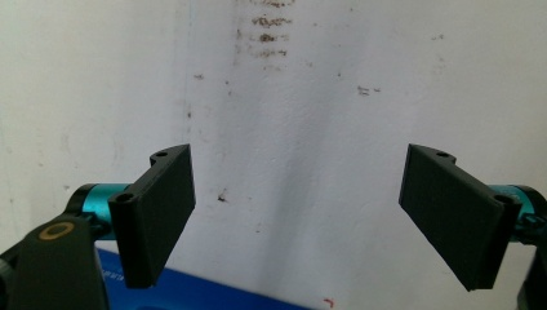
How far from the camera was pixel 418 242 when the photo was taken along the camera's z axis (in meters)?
0.229

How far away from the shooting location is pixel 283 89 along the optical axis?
214 millimetres

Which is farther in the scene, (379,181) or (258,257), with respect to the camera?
(258,257)

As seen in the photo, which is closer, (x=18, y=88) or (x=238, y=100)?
(x=238, y=100)

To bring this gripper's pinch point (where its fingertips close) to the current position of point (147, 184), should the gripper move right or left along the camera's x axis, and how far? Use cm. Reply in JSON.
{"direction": "left", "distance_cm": 4.4}

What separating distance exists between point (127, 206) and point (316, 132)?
0.169 metres

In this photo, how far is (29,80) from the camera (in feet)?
0.803

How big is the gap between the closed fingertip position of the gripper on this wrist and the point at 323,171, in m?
0.116

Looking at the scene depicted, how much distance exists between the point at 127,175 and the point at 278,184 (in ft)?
0.456

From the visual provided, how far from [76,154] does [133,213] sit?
0.241 m

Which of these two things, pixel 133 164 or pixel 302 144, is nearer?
pixel 302 144

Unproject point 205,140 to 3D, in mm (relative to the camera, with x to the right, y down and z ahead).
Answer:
(-57, -13, 234)

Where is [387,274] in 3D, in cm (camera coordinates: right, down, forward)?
(9.8, 10.3, 24.0)

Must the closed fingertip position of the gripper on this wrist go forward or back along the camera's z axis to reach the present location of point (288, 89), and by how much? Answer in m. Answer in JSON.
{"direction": "forward", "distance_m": 0.100}

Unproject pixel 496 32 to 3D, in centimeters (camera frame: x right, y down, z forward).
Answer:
(14.7, -8.1, 18.4)

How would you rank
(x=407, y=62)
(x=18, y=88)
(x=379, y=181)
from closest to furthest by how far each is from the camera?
(x=407, y=62) < (x=379, y=181) < (x=18, y=88)

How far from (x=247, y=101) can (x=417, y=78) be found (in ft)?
0.413

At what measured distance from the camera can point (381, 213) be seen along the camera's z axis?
0.227 metres

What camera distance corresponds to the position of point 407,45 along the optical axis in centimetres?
19.4

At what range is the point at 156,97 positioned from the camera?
0.231m

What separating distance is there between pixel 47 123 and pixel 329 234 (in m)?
0.273

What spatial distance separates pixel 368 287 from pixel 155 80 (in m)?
0.253

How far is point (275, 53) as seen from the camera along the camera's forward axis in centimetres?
20.8

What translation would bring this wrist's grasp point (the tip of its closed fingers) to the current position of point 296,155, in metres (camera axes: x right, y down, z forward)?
(0.008, -0.007, 0.112)

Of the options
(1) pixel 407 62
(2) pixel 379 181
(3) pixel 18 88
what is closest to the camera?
(1) pixel 407 62

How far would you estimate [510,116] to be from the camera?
19.6 centimetres

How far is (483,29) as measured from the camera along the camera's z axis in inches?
7.27
